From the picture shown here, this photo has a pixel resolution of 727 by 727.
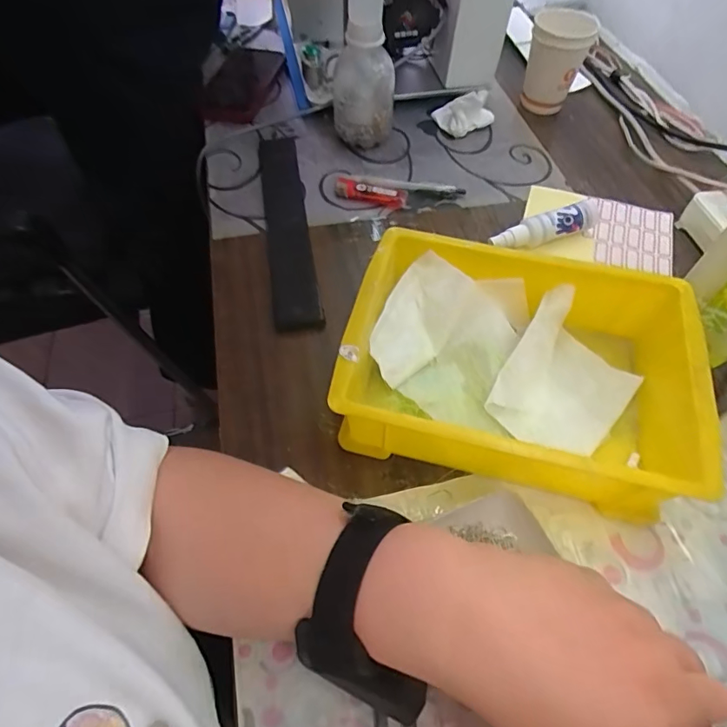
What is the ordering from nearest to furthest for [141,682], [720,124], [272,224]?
[141,682]
[272,224]
[720,124]

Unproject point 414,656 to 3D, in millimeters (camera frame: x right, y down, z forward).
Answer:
(21, 122, 211)

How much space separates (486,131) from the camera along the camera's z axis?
0.603m

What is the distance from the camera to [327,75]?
1.974ft

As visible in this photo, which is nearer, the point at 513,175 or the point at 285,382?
the point at 285,382

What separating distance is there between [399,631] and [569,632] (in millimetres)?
69

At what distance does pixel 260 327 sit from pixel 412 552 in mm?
260

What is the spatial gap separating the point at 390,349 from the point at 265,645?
0.705ft

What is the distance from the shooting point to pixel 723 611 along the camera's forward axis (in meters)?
0.320

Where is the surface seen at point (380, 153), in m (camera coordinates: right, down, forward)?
(0.020, -0.253, 0.582)

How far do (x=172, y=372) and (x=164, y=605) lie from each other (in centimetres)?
64.5

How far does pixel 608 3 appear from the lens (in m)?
0.718

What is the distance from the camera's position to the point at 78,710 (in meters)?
0.177

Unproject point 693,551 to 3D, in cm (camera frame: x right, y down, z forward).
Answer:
(22.4, 12.7, 34.1)

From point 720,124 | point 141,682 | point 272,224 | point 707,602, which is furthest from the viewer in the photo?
point 720,124

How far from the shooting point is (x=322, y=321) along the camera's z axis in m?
0.436

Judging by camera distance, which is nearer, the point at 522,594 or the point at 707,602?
the point at 522,594

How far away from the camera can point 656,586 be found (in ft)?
1.074

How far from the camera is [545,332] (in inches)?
15.30

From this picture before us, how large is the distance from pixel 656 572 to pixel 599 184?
1.454ft

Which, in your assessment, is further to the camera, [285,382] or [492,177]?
[492,177]

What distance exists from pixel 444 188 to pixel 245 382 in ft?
1.011

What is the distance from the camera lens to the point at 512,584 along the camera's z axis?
0.704 ft
